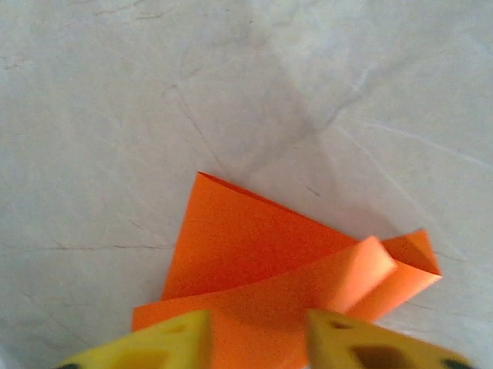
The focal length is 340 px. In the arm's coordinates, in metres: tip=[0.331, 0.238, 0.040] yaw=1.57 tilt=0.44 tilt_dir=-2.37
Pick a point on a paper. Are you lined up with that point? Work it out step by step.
Paper: pixel (253, 262)
Spot straight below the gripper: (275, 301)
Offset right in the picture ~ -0.009 m
Offset up in the picture ~ 0.010 m
Picture right, in the arm's axes = (cos(yaw), sin(yaw)) = (cos(1.57), sin(1.57)) = (0.001, 1.000)
Picture up, in the arm's axes = (-sin(yaw), cos(yaw)) = (-1.000, 0.001)
Move = offset right * picture right + offset up * picture up = -0.009 * (0.001, 1.000) + 0.010 * (-1.000, 0.001) = (-0.010, -0.009) m
Target = tip + move = (0.331, 0.238) + (-0.010, -0.009) = (0.321, 0.229) m
Distance to move = sqrt((-0.010)**2 + (-0.009)**2) = 0.013 m
Lined up (within 0.02 m)? 0.013 < 0.02, so yes
